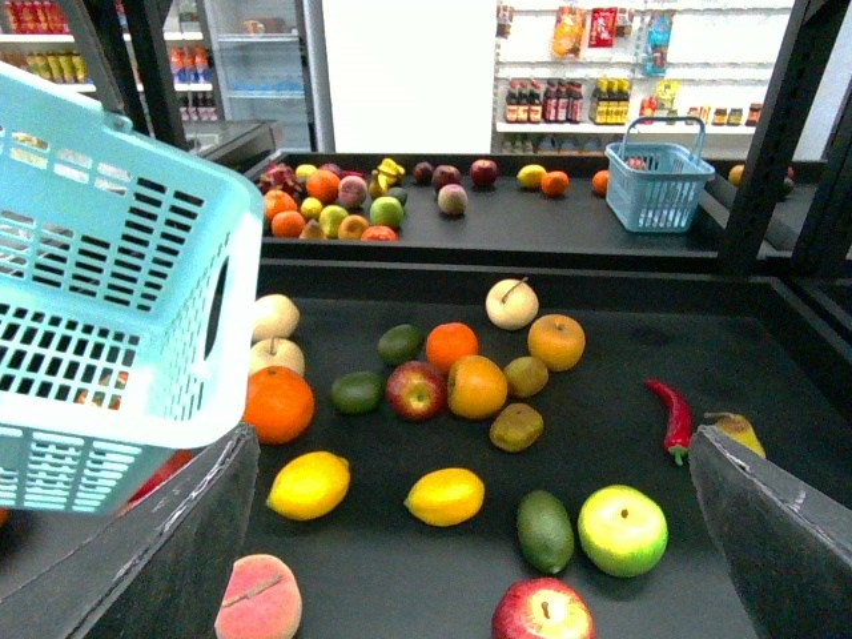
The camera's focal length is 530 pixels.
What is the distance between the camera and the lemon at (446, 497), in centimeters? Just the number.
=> 57
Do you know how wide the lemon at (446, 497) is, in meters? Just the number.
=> 0.06
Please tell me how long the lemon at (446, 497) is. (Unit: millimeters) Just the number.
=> 85
